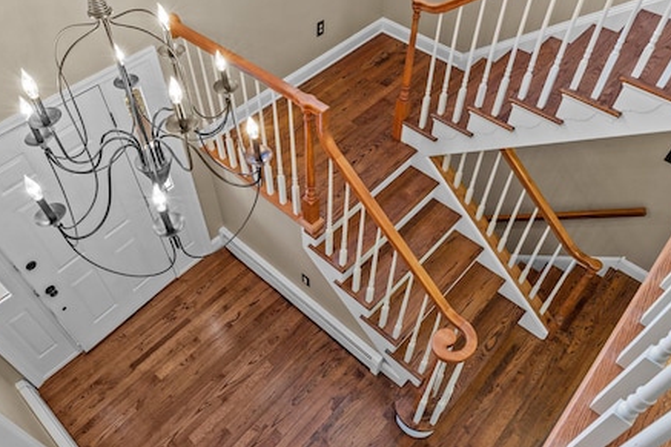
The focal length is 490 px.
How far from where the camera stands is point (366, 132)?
3920 millimetres

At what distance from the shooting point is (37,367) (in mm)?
3608

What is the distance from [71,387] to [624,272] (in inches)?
182

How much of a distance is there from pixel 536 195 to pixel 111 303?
3416 mm

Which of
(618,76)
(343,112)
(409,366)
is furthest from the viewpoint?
(343,112)

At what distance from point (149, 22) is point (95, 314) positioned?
2.25 metres

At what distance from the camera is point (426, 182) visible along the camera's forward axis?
381 cm

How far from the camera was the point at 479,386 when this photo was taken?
356cm

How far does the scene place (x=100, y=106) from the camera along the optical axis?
3.03m

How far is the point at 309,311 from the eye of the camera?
3.99m

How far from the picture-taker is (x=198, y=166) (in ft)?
12.6

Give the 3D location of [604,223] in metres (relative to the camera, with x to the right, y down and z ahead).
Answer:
(2.29, 0.00, 4.23)

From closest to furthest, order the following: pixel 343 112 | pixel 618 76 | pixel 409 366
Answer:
1. pixel 618 76
2. pixel 409 366
3. pixel 343 112

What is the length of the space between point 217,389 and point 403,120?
2453 mm

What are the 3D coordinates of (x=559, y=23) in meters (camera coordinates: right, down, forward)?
(1.62, -1.45, 3.54)

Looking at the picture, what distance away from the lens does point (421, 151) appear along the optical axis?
3790 millimetres

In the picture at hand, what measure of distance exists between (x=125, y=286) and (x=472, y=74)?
3.25 metres

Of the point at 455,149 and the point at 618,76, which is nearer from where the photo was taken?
the point at 618,76

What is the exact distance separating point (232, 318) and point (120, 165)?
1525mm

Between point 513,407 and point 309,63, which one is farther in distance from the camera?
point 309,63

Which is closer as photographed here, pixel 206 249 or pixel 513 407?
pixel 513 407

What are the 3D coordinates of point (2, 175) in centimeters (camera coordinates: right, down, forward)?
(-193, -28, 277)

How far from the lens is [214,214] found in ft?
14.0
